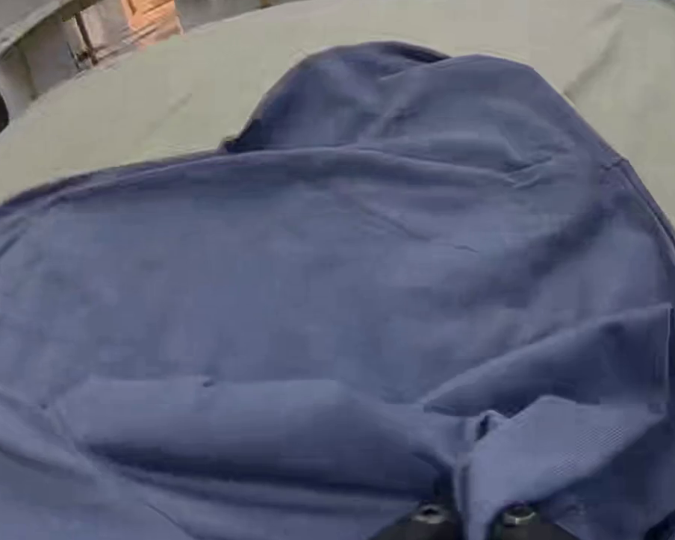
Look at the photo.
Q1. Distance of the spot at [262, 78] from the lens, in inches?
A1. Around 15.3 in.

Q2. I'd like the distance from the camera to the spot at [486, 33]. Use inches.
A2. The spot at [486, 33] sits about 14.2 in away.

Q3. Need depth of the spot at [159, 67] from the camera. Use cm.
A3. Around 61.7 cm.

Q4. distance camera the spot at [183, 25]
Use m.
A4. The camera is 4.752 m from the spot at [183, 25].

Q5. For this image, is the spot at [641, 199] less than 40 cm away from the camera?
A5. yes

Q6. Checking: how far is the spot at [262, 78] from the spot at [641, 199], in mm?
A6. It's about 345 mm.

